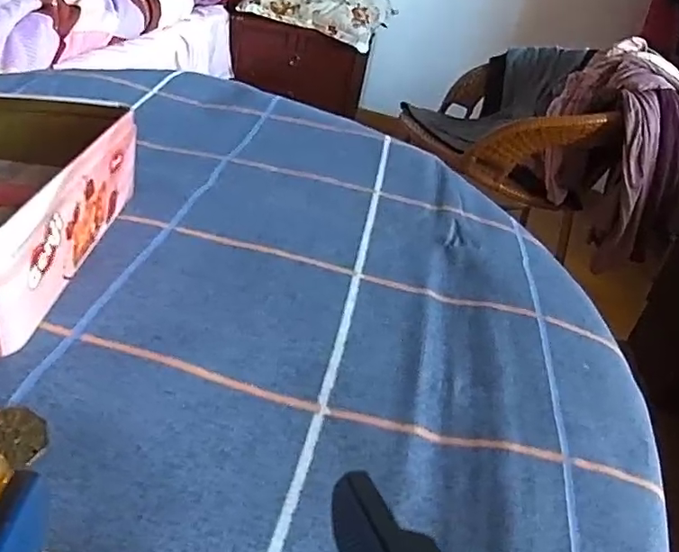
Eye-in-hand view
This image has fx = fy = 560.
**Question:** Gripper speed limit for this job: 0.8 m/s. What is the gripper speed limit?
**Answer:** 0.8 m/s

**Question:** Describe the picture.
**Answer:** A table with a blue checked cloth has a pink box on its left, with a wicker chair draped in clothes, a dark red cabinet and a bed behind it.

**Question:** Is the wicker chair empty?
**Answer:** No, the wicker chair has clothes draped over it.

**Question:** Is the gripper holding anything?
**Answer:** Nothing that can be seen

**Question:** Which object has the greater depth, the blue checked cloth @ (338, 312) or the wicker chair @ (535, 149)? Tell me briefly.
**Answer:** The wicker chair sits farther back.

